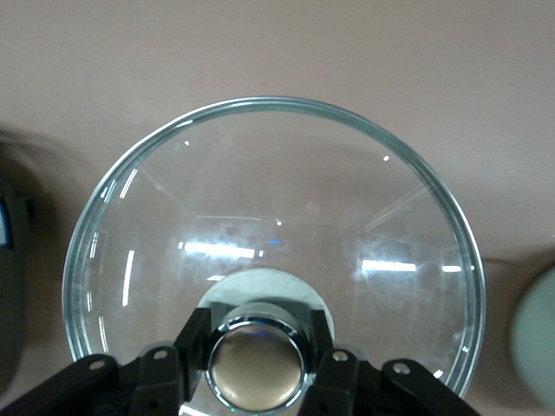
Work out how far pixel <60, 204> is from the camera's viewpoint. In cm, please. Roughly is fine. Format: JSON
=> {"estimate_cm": 45}
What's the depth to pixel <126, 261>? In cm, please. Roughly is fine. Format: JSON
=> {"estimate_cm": 23}
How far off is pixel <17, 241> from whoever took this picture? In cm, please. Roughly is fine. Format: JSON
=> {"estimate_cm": 40}
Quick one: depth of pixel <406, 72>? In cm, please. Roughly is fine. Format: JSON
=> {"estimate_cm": 42}
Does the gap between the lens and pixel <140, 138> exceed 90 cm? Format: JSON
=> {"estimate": false}
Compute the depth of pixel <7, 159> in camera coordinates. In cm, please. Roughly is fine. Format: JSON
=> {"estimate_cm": 44}
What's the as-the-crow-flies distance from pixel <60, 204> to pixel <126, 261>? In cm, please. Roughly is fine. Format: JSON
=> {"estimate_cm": 30}
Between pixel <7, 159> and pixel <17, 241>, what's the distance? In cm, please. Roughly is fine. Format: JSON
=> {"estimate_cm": 12}
